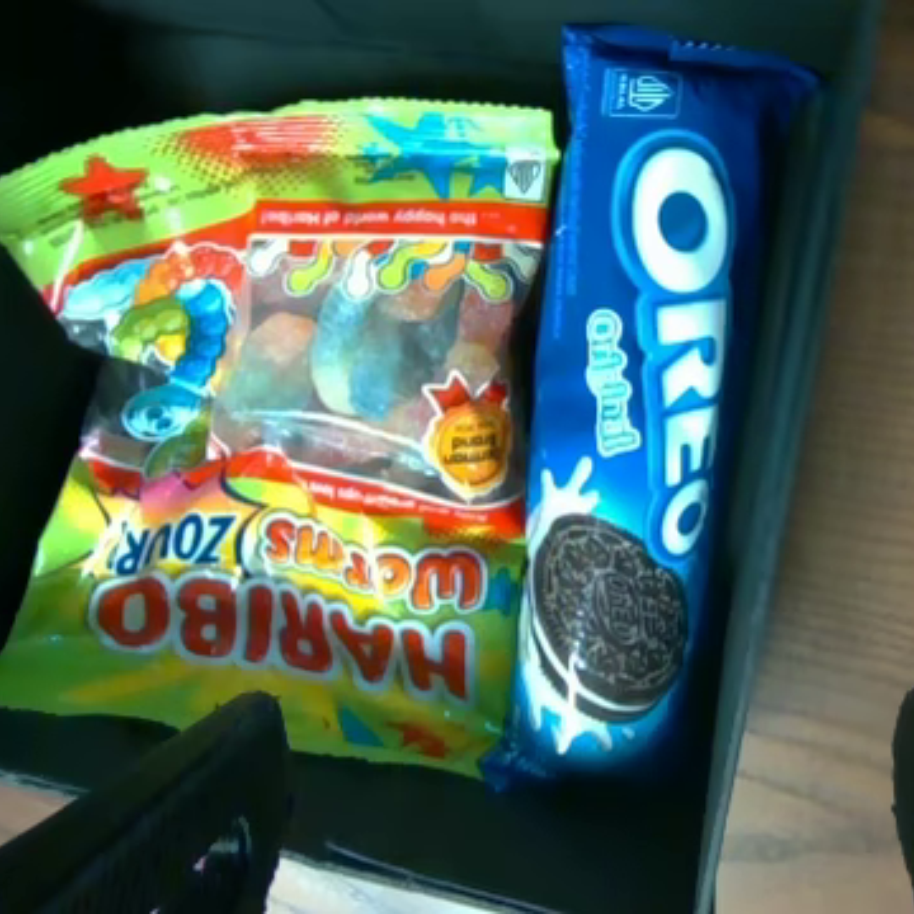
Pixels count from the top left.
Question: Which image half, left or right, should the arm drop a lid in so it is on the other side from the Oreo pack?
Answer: Left.

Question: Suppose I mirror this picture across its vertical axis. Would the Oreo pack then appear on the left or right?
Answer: Left.

